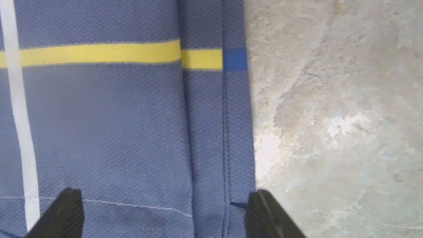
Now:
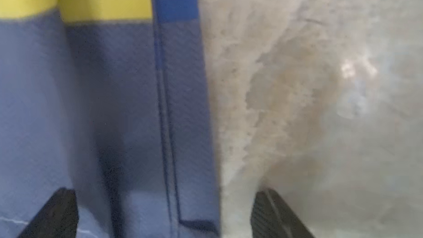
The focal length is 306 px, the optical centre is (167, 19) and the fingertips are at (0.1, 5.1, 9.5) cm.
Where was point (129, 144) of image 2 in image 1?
[202, 148]
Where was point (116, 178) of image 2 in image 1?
[193, 172]
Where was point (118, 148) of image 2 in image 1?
[192, 150]
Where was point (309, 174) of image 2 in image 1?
[313, 170]
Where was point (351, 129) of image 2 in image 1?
[337, 140]
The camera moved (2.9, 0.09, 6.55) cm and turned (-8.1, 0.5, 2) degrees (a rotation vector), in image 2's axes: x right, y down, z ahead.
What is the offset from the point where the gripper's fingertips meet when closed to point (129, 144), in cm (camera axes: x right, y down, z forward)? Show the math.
Same point in image 1: (202, 148)
Lens distortion: small
Corrected for the turn = (202, 148) rotated by (8.1, -0.5, -2) degrees = (201, 98)
Shift in x = 201 - 129 = 72 px
Pixels from centre = 201 - 167 = 34 px
Depth = (focal length * move right - pixels from centre * move ahead) / shift = (306 * 2.9 - 34 * 6.55) / 72 = (887.4 - 222.7) / 72 = 664.7 / 72 = 9.2 cm
Right of the camera: about -1.1 cm
Down from the camera: about 3.5 cm
From the fingertips = (right, down, depth) - fingertips = (-1.1, 3.5, 9.2) - (0.1, 5.1, 9.5) = (-1.2, -1.6, -0.3) cm
Is that point where the fingertips would close? maybe
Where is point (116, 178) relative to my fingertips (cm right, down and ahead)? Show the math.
Same point in image 1: (193, 172)
Lens distortion: small
Corrected for the turn = (193, 172) rotated by (8.1, -0.5, -2) degrees = (193, 120)
Shift in x = 193 - 116 = 77 px
Pixels from centre = 193 - 167 = 26 px
Depth = (focal length * move right - pixels from centre * move ahead) / shift = (306 * 2.9 - 26 * 6.55) / 77 = (887.4 - 170.3) / 77 = 717.1 / 77 = 9.3 cm
Right of the camera: about -1.6 cm
Down from the camera: about 4.5 cm
From the fingertips = (right, down, depth) - fingertips = (-1.6, 4.5, 9.3) - (0.1, 5.1, 9.5) = (-1.7, -0.6, -0.2) cm
Is that point where the fingertips would close? yes
